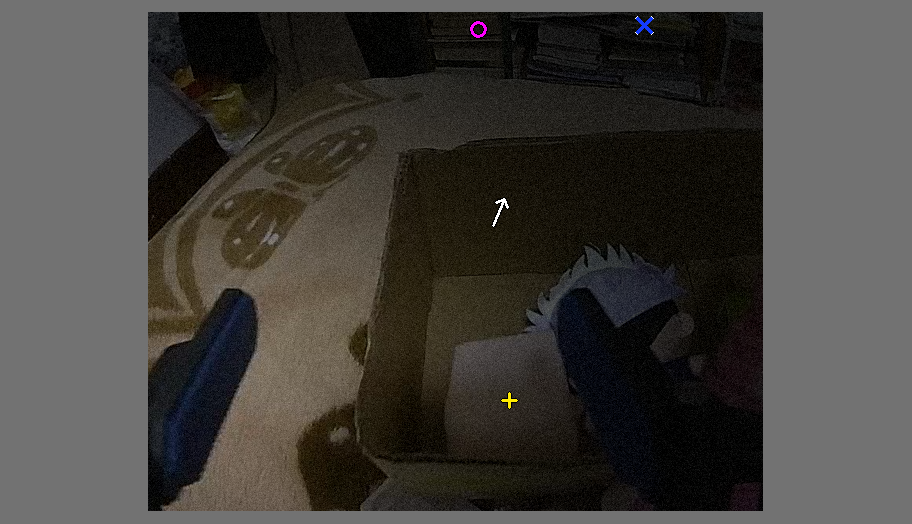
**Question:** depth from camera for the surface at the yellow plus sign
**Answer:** approx. 0.192 m

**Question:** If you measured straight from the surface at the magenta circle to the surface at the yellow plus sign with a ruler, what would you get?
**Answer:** approx. 0.948 m

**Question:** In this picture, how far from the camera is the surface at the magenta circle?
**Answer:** approx. 0.960 m

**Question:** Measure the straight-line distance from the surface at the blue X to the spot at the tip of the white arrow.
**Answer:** approx. 0.900 m

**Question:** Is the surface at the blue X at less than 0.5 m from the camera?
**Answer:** no

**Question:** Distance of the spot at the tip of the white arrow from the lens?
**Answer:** approx. 0.248 m

